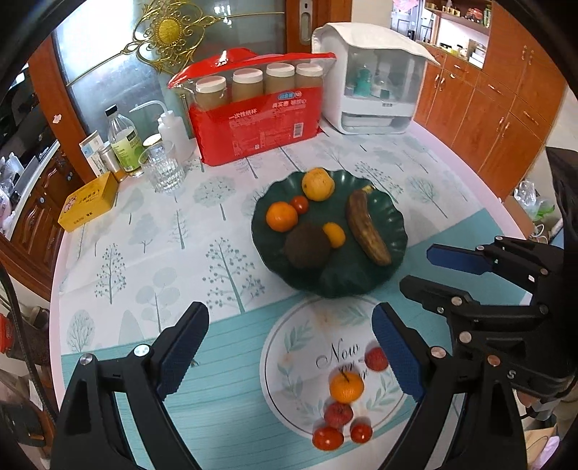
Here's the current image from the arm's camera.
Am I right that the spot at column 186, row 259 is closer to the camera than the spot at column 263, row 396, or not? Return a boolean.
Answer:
False
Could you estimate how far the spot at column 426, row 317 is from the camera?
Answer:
269 millimetres.
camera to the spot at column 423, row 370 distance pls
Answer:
60 millimetres.
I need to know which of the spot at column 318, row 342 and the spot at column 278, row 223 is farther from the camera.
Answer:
The spot at column 278, row 223.
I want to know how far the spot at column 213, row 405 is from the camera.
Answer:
215 millimetres.
